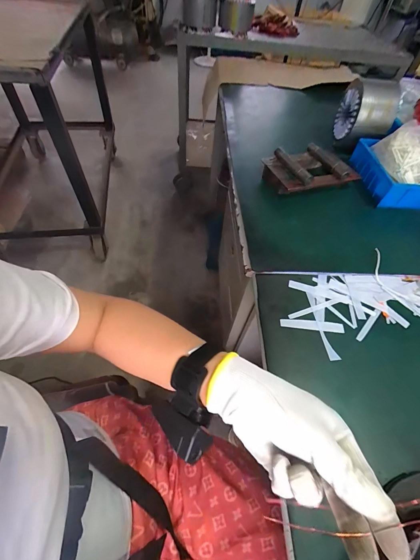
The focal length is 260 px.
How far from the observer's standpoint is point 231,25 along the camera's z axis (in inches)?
45.49

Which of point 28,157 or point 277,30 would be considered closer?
point 277,30

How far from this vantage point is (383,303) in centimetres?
42.4

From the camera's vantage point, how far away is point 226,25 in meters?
1.159

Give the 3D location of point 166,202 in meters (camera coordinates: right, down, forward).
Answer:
(-0.323, -0.574, 1.883)

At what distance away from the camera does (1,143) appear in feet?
6.330

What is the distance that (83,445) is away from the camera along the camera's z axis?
323mm

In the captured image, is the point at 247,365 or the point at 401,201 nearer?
the point at 247,365

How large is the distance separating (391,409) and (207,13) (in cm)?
155.5

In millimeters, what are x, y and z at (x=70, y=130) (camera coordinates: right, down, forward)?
(-978, -1047, 1786)

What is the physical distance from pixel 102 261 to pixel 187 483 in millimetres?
1201

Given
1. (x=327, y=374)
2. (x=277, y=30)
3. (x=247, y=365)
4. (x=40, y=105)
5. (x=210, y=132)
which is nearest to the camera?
(x=247, y=365)

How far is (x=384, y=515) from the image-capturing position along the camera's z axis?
0.539 ft

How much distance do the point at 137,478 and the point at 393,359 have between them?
0.401m

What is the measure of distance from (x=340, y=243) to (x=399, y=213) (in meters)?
0.180

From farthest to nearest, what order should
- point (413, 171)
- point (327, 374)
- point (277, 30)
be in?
point (277, 30) > point (413, 171) > point (327, 374)

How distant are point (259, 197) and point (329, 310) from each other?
29.8 cm

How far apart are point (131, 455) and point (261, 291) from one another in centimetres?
32.0

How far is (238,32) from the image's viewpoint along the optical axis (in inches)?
46.01

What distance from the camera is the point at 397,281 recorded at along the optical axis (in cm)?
45.0

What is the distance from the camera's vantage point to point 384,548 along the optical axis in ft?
0.564

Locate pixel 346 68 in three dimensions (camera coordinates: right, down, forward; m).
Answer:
(0.622, -0.963, 1.164)

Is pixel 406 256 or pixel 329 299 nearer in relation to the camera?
pixel 329 299
